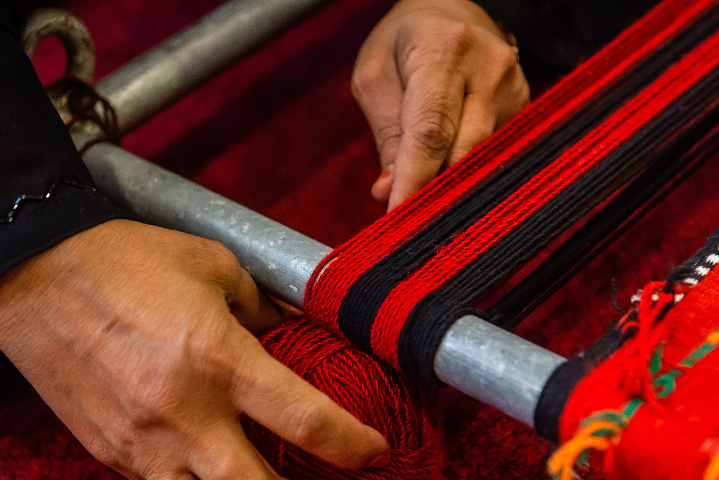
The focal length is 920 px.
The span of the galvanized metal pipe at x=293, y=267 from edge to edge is 0.026 m.
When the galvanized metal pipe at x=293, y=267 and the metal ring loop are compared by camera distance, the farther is the metal ring loop.
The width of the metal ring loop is 0.043 m.
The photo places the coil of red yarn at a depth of 0.340 m.
